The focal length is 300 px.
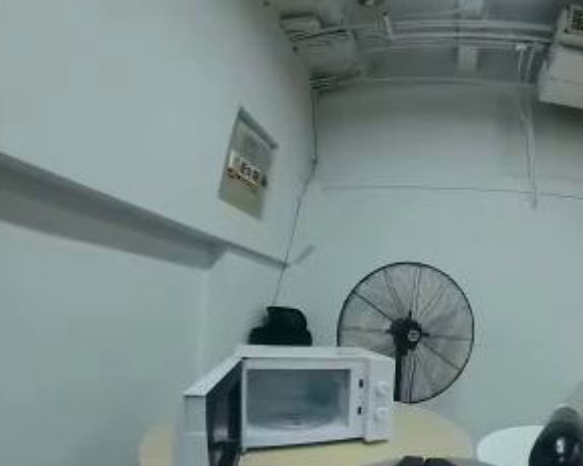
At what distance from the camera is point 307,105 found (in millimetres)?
2576

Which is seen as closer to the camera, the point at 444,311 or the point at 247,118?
the point at 444,311

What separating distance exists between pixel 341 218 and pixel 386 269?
90.6 centimetres

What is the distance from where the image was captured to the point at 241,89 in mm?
1842

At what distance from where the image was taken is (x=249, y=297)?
1.992 meters

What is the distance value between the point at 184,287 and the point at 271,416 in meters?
1.002

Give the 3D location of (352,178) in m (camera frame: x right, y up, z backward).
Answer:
(0.451, 0.434, -2.433)

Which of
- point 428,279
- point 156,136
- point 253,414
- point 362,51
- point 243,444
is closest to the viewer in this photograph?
point 243,444

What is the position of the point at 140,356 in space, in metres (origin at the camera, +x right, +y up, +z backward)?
(-0.725, -0.514, -1.390)

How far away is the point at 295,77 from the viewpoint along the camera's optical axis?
2.371 m

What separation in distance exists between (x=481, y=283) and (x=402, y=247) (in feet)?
2.055

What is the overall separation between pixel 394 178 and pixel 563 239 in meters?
1.359

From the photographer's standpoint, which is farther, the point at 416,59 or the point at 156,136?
the point at 416,59

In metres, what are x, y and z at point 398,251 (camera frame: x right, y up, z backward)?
(0.744, -0.112, -2.106)

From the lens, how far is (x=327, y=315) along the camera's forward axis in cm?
220.2

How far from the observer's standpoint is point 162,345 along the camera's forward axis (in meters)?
1.514

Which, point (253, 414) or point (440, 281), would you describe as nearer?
point (253, 414)

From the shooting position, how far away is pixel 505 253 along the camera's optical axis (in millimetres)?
1764

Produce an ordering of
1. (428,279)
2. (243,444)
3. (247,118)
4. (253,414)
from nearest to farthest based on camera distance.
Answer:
(243,444)
(253,414)
(428,279)
(247,118)

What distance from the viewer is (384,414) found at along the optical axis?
730mm

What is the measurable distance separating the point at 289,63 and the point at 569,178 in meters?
2.245

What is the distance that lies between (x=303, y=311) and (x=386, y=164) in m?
1.293

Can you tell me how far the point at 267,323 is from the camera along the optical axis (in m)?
2.000
